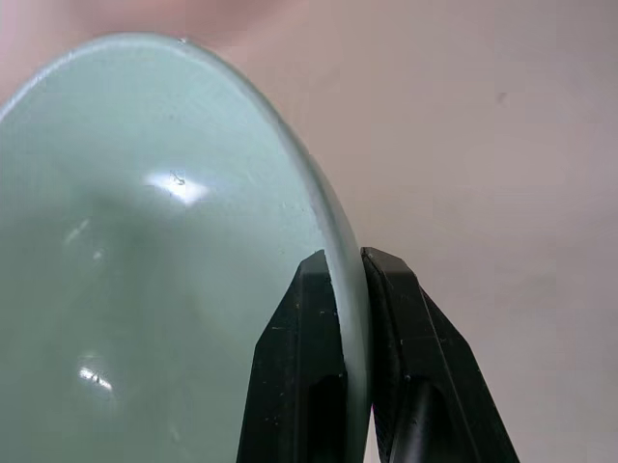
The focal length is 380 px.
1. Along the viewing direction, how far away is the spot at pixel (x=492, y=262)?
A. 71 millimetres
B. 129 millimetres
C. 235 millimetres
D. 39 millimetres
B
2. Along the viewing direction, how far away is the spot at pixel (x=284, y=316)?
A. 121 millimetres
B. 68 millimetres
B
3. Along the viewing direction, how far away is the spot at pixel (x=131, y=102)?
A. 182 millimetres
B. 110 millimetres
B
4. Along the viewing direction, how far away is the spot at pixel (x=230, y=222)?
A. 293 millimetres
B. 450 millimetres
C. 191 millimetres
D. 124 millimetres
D
